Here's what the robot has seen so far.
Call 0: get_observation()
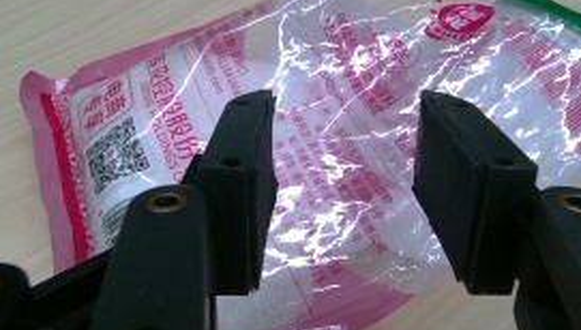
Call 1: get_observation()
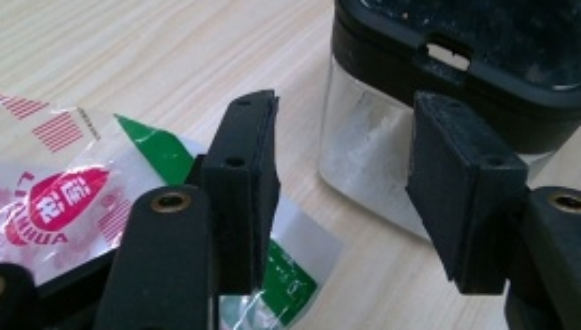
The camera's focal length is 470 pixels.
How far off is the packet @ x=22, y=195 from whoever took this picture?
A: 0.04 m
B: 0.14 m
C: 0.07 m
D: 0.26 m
B
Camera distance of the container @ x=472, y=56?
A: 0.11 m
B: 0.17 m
A
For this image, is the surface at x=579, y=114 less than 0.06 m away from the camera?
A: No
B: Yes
A
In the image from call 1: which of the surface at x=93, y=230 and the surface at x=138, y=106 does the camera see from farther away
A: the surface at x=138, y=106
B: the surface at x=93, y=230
A
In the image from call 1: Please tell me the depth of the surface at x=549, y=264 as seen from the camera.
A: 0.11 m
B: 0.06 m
B
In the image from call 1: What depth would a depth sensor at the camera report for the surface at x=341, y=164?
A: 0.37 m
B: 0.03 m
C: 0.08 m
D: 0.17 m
D
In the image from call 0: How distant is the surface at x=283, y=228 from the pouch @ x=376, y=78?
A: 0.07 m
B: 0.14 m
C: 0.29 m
A
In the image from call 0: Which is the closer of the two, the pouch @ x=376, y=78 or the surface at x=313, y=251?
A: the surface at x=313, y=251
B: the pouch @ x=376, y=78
A
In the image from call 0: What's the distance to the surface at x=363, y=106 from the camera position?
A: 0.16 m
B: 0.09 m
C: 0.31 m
A
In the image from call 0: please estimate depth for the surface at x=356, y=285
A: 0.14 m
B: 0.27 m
A
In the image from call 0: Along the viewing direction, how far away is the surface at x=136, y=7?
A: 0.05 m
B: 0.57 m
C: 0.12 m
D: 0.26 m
D
